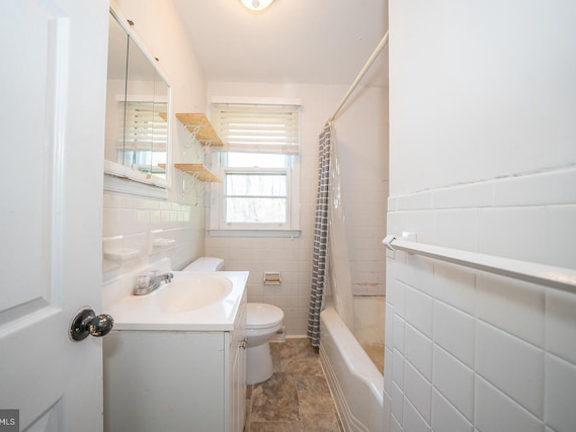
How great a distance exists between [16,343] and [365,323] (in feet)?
6.71

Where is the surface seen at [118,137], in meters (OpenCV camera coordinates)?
(-0.69, -0.32, 0.80)

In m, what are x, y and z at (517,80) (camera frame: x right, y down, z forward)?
(0.42, -0.25, 0.42)

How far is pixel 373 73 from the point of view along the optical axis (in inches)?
75.6

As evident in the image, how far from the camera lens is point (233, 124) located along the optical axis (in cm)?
194

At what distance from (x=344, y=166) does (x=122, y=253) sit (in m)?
1.87

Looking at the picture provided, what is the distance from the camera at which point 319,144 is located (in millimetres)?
1987

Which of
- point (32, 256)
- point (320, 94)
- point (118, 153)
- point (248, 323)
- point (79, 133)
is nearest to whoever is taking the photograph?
point (32, 256)

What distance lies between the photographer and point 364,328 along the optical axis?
1.85m

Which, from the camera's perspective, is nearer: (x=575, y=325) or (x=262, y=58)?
(x=575, y=325)

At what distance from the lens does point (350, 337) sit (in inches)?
54.0

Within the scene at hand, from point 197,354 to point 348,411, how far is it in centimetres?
96

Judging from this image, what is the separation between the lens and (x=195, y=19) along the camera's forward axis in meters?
1.36

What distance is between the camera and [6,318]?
0.29 meters

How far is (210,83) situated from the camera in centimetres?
194

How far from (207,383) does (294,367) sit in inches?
46.1

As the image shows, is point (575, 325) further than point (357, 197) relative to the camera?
No

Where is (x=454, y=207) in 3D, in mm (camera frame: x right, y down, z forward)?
(389, -19, 528)

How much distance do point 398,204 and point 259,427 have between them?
53.4 inches

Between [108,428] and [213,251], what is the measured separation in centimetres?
135

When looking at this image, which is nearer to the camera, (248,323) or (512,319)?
(512,319)

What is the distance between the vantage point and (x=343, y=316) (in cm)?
163

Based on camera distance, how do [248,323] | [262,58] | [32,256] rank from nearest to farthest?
[32,256]
[248,323]
[262,58]
